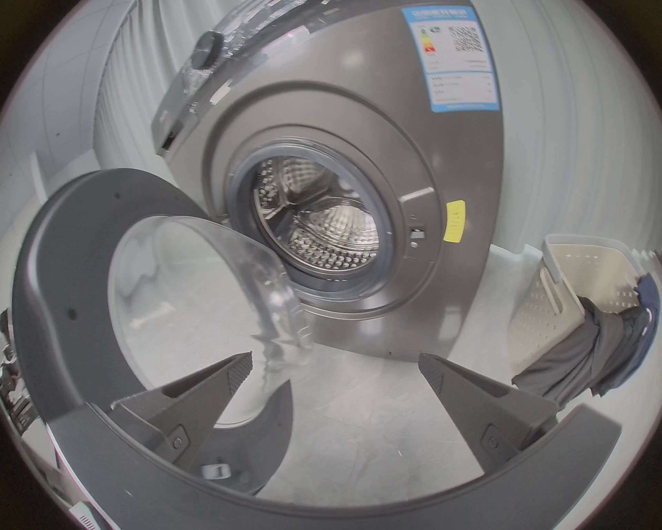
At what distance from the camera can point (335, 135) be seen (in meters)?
0.177

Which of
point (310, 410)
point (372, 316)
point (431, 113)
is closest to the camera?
point (431, 113)

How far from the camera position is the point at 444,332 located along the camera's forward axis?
0.323m

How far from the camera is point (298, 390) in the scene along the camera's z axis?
52.6 cm

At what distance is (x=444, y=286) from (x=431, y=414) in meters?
0.397

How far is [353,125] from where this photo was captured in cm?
16.0

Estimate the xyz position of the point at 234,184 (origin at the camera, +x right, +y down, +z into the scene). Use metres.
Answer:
(-0.171, -0.141, 0.277)

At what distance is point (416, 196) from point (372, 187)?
0.053 m

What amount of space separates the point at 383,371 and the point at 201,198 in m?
0.682

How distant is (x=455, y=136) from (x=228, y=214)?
1.315 ft

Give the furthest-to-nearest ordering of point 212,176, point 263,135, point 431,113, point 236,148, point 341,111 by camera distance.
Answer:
1. point 212,176
2. point 236,148
3. point 263,135
4. point 341,111
5. point 431,113

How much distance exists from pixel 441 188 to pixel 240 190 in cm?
31.1

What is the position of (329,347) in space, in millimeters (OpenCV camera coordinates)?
(-6, 305, 625)

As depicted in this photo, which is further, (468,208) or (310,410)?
(310,410)

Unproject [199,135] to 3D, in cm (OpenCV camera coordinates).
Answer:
(-22.2, -21.9, 21.8)

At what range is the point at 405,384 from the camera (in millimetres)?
446

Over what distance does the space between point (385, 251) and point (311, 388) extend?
0.526 metres

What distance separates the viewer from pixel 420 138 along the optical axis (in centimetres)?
14.2

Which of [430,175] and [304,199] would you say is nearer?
[430,175]

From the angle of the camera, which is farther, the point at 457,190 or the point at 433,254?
the point at 433,254

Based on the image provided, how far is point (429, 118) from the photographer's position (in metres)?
0.125

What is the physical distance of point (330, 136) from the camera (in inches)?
7.03

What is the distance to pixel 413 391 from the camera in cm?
42.2
